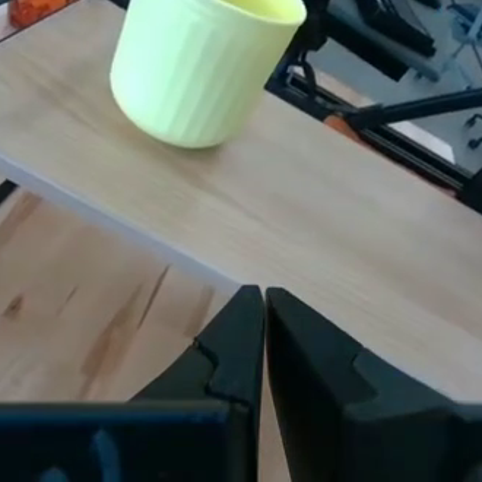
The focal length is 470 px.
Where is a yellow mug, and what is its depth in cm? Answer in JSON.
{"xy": [215, 13], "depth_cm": 21.4}
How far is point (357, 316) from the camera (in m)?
0.260
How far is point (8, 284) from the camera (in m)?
0.358
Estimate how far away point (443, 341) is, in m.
0.276
